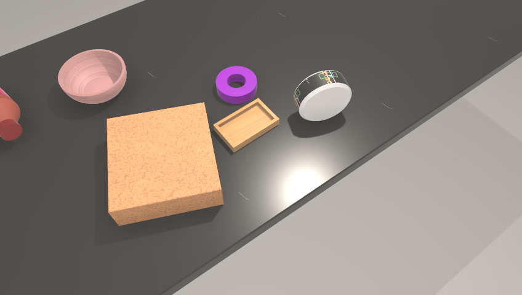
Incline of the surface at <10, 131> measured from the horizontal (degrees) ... 90
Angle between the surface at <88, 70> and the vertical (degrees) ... 39
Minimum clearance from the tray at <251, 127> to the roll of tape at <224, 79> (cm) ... 1.4
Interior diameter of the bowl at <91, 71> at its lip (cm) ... 9.6
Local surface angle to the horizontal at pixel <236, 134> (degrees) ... 0
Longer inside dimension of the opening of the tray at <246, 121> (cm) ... 7.9
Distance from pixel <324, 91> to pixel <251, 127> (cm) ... 12.8
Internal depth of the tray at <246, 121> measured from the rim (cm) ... 0.8
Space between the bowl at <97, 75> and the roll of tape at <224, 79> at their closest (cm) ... 14.6
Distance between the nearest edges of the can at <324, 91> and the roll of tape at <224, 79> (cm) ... 7.4
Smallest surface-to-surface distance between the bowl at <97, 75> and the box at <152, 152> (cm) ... 5.6
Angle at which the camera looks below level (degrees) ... 57
